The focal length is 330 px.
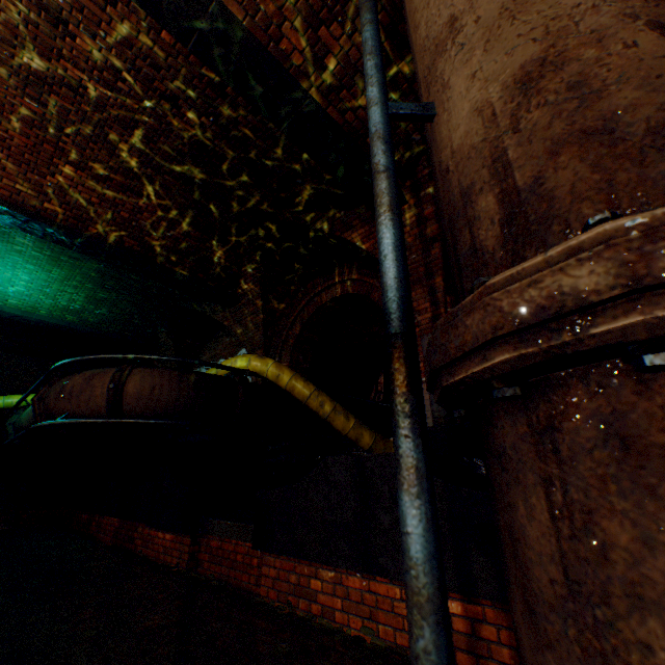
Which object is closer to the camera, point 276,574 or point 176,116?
point 276,574

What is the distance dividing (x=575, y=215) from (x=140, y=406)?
620 cm

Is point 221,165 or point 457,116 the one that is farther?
point 221,165

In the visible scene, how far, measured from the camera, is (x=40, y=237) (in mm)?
6312

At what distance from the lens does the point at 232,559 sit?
15.1 feet

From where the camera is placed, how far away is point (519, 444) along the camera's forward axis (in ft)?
2.78

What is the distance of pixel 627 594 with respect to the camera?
0.60 metres

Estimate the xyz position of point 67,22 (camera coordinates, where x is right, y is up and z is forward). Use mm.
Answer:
(-2890, 3376, 3619)

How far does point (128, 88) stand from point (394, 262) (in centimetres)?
518

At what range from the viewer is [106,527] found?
299 inches

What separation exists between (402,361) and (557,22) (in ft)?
3.75

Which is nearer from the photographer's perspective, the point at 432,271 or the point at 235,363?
the point at 432,271

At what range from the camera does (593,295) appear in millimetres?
615

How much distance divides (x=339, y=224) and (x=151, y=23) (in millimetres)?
3696

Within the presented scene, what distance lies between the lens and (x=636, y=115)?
0.81m

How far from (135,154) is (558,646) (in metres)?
6.76

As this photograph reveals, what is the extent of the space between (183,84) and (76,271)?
6.22 metres

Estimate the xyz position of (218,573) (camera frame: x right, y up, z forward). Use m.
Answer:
(-1.62, -3.42, 4.73)

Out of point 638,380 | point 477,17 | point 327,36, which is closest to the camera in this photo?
point 638,380

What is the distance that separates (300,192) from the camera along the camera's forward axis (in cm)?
580

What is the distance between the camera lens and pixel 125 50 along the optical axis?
3.83 metres

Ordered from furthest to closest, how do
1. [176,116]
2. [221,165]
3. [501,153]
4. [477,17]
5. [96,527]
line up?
[96,527]
[221,165]
[176,116]
[477,17]
[501,153]

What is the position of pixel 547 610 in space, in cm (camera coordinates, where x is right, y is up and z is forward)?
(47, -61, 73)
